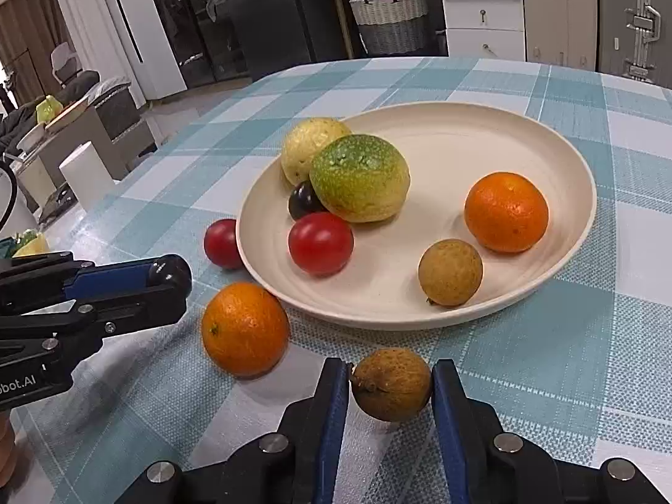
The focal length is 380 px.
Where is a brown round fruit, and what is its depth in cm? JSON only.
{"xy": [392, 381], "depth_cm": 11.3}
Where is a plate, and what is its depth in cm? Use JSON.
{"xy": [450, 145], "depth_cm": 24.9}
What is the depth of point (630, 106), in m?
0.282
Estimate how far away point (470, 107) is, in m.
0.247
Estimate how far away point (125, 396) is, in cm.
16.3
